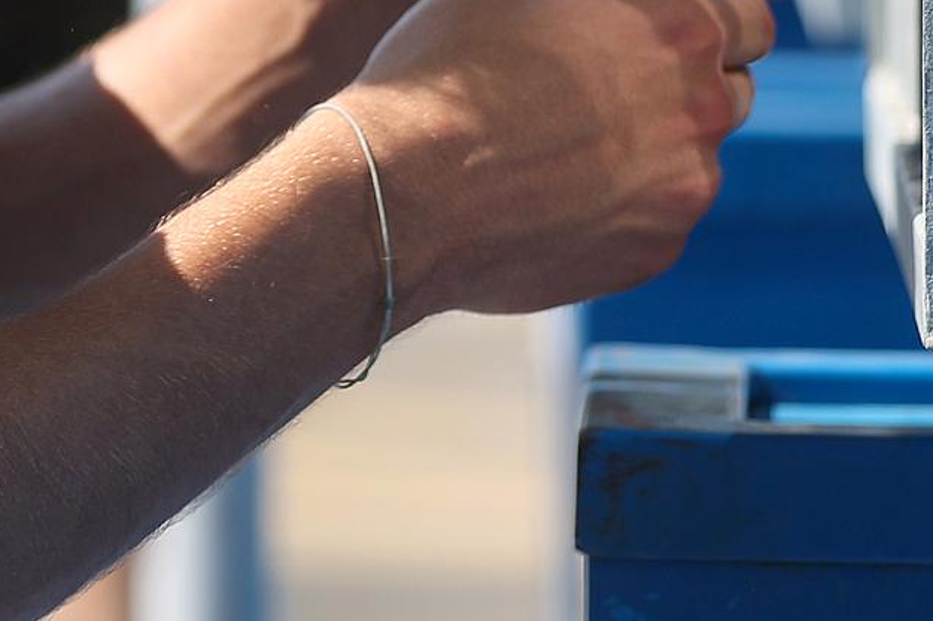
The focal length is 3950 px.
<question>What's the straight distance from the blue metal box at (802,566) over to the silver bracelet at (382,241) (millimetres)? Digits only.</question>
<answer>156</answer>
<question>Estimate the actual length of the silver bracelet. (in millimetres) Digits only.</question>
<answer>66</answer>
